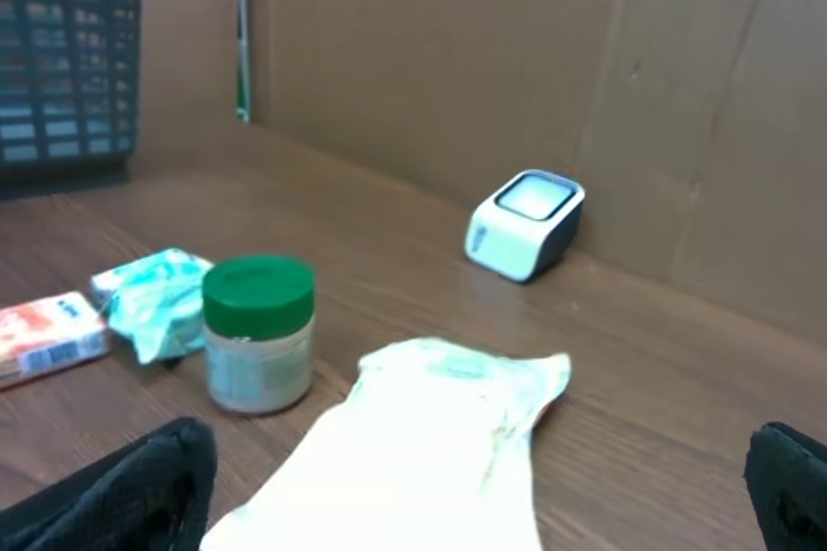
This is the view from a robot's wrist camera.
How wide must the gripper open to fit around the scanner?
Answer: 110 millimeters
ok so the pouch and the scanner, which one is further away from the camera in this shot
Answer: the scanner
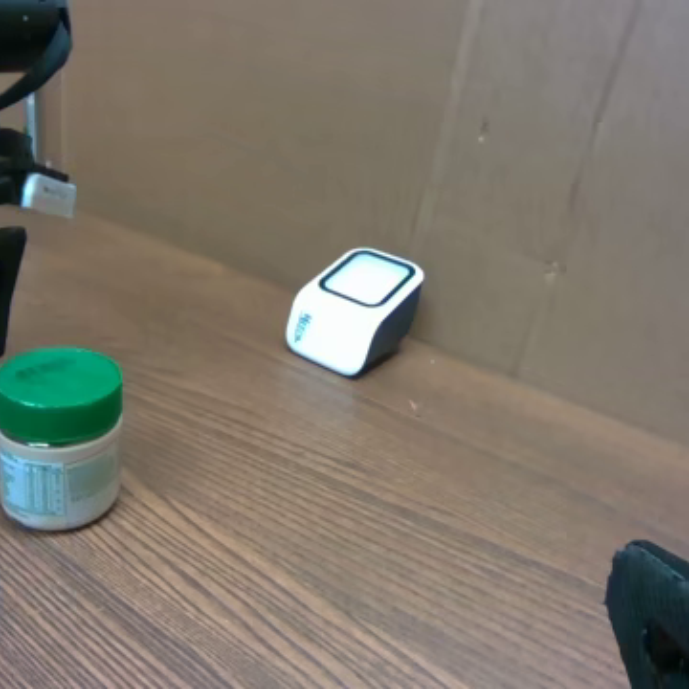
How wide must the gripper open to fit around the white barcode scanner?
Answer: 113 millimeters
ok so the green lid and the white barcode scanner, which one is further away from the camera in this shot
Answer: the white barcode scanner
